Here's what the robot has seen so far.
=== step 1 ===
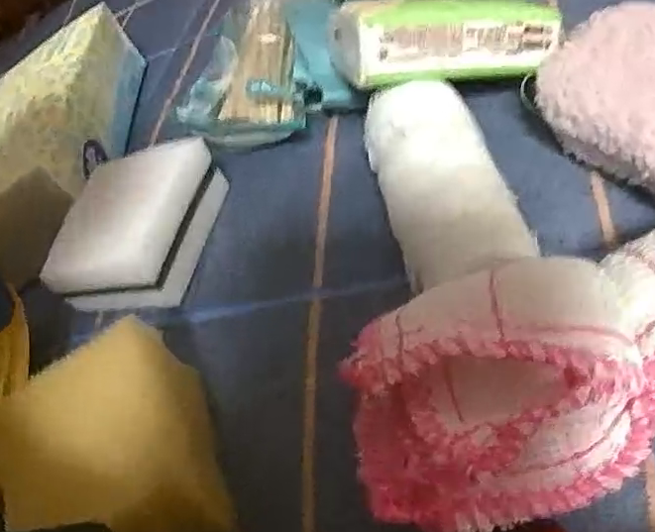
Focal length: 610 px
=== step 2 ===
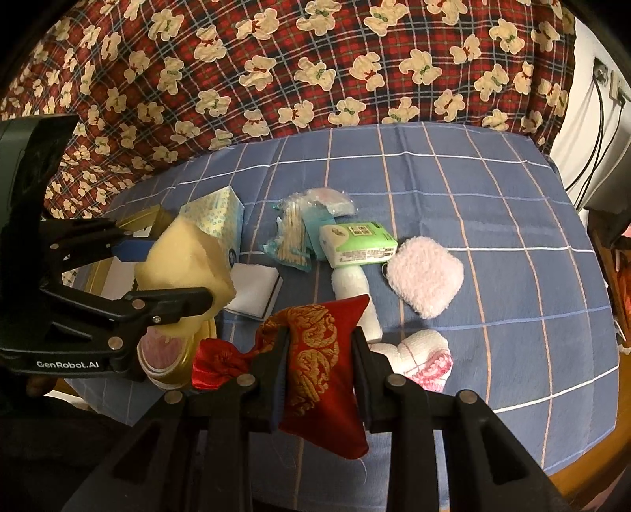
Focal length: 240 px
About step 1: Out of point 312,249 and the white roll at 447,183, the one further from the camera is point 312,249.
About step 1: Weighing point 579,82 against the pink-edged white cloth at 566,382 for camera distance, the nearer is the pink-edged white cloth at 566,382.
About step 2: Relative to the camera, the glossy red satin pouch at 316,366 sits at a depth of 9 cm.
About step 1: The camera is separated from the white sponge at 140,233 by 20 cm.
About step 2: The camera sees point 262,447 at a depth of 19 cm.
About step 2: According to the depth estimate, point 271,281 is 25 cm from the camera.
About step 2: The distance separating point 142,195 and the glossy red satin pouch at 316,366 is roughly 65 cm.
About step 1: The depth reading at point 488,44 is 19 cm.
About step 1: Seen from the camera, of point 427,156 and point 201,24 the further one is point 201,24.
